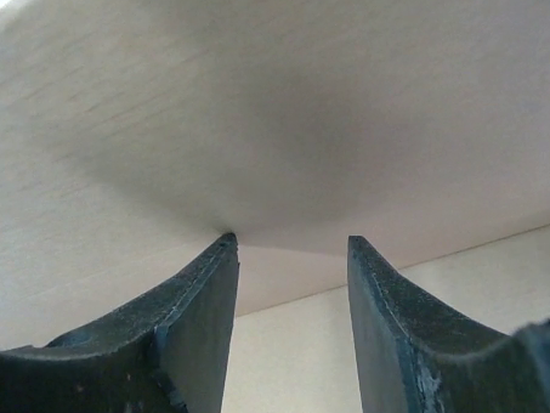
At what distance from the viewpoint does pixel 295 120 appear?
10.6 cm

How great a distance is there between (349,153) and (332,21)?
0.049 meters

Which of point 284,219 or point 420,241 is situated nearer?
point 284,219

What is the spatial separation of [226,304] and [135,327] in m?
0.050

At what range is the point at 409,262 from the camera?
253 millimetres

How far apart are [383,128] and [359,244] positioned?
0.113ft

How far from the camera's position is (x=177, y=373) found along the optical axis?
3.37 inches

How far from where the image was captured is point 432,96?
0.106m

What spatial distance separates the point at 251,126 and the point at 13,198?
6.0 centimetres

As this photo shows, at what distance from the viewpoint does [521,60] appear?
0.318ft

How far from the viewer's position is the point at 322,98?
100mm

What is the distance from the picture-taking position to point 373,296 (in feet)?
0.305

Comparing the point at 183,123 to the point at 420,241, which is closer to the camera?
the point at 183,123

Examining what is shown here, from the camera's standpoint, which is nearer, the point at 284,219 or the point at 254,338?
the point at 284,219

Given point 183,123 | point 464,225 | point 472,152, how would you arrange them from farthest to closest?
point 464,225 → point 472,152 → point 183,123

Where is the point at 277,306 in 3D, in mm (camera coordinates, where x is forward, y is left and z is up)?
(294, -2, -61)

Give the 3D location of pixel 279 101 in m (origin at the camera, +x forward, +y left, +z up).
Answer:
(0.098, -0.001, 0.022)

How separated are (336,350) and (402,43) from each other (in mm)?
225

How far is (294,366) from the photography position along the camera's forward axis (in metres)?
0.291

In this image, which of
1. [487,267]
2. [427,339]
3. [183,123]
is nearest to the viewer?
[427,339]

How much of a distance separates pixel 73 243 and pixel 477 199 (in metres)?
0.139

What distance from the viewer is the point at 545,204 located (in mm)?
200

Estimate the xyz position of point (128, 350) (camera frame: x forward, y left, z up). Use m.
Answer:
(0.067, 0.020, -0.019)
